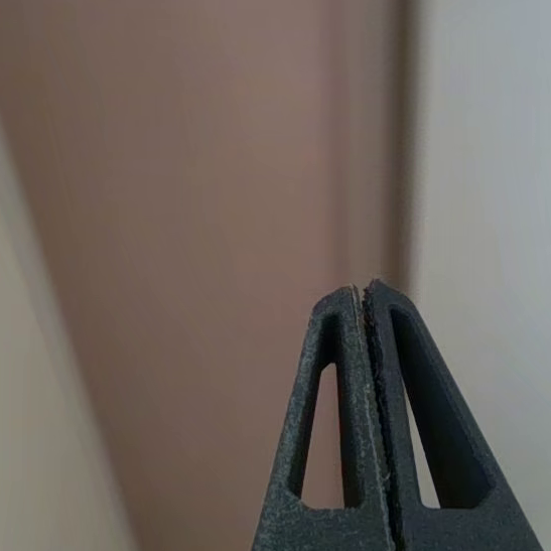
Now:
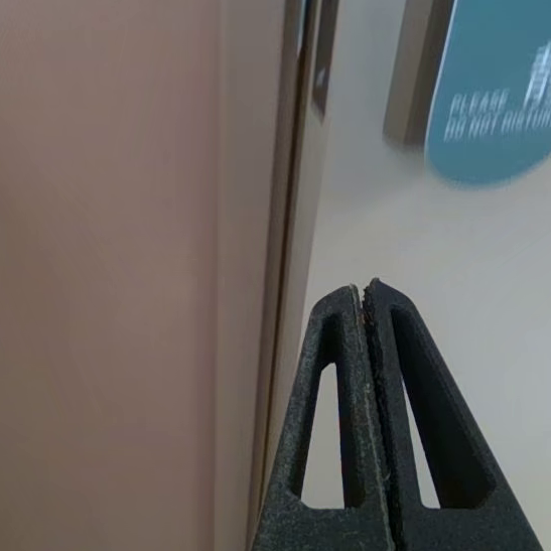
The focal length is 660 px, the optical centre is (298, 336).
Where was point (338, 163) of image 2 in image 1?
out of view
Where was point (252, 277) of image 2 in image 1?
[382, 53]
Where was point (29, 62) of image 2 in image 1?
out of view
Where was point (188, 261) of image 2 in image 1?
[322, 53]
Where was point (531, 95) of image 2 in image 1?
out of view
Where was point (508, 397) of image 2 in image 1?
out of view
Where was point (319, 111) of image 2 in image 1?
out of view
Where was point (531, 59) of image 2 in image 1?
out of view
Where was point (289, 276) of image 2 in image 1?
[418, 34]
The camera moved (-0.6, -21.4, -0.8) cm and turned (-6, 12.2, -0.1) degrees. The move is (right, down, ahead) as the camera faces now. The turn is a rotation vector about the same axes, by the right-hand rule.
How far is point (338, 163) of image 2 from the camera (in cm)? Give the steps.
Same point in image 1: out of view, so can't triangulate
Depth ≈ 37.2 cm
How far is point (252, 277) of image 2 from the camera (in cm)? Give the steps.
Same point in image 1: (382, 53)
Lens distortion: small
With the camera's turn undone = (382, 53) rotated by (6, -12.2, 0.1) degrees = (242, -32)
Shift in y = -32 - 277 = -309 px
Pixels from centre = -32 - 336 = -368 px
Depth = (focal length · move down - pixels from centre · move ahead) / shift = (660 · (-21.4) - (-368) · (-0.8)) / (-309) = (-14124 - 294.4) / (-309) = -14418.4 / (-309) = 46.7 cm
